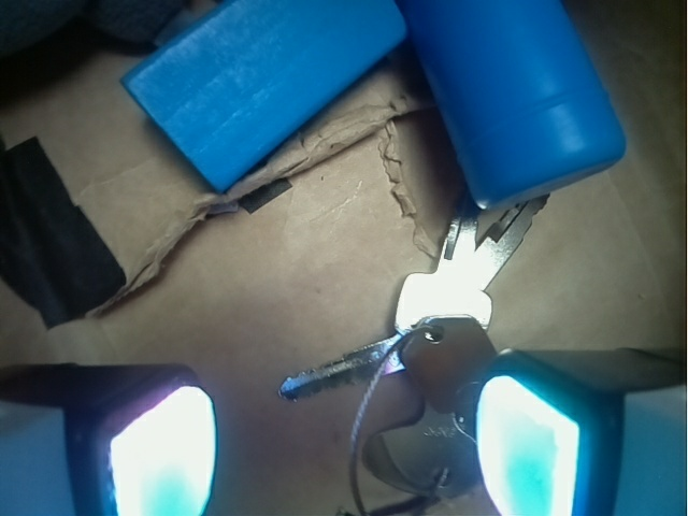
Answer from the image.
Operator: Does the silver keys at column 447, row 321 lie farther from the camera than the point at column 516, row 86? (Y/N)
Robot: Y
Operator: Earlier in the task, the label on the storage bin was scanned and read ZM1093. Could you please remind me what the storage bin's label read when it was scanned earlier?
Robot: ZM1093
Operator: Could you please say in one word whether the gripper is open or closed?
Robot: Open
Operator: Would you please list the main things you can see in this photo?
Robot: Blue rectangular block, rounded blue object, keys, torn cardboard, black tape-like patch, gripper fingers
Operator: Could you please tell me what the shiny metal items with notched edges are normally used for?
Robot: They are normally used to open and close locks.
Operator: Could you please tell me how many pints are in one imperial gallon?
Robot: 8 pints
